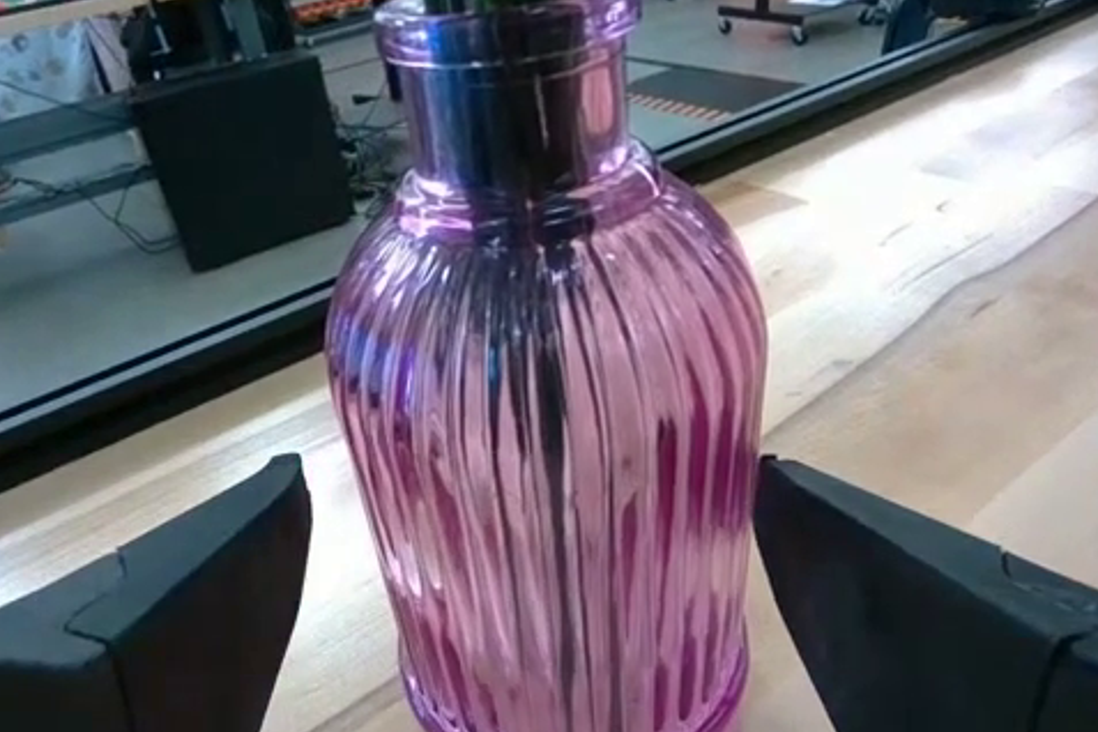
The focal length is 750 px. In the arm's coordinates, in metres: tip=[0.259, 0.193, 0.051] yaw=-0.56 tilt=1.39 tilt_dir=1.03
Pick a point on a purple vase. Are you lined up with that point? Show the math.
Purple vase: pixel (549, 337)
Going straight down, the gripper lands at: (536, 489)
Offset right in the image ≈ 0.003 m
Offset up in the image ≈ -0.005 m (as if seen from straight overhead; perspective puts the point's pixel above the landing spot)
Image right, in the arm's axes = (cos(yaw), sin(yaw)) = (cos(-0.56), sin(-0.56)) = (0.847, -0.531)
Image up, in the arm's axes = (-sin(yaw), cos(yaw)) = (0.531, 0.847)
Move = offset right · image right + offset up · image up = 0.003 · (0.847, -0.531) + (-0.005) · (0.531, 0.847) = (0.000, -0.006) m
Target = tip + move = (0.259, 0.193) + (0.000, -0.006) = (0.259, 0.187) m
Length of the move = √(0.000² + (-0.006)²) = 0.006 m
Lined up (within 0.02 m)? 0.006 < 0.02, so yes
